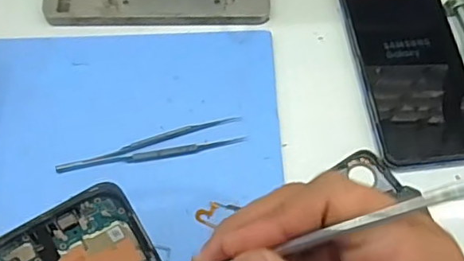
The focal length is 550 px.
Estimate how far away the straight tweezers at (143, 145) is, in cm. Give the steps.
Edge pixels: (56, 172), (241, 137)
True size across the view: about 13.3 cm
Size in the image = sqrt((241 - 56)^2 + (172 - 137)^2) = 188 px
Distance = focal length * true size / size in the image = 550 * 13.3 / 188 = 38.9 cm
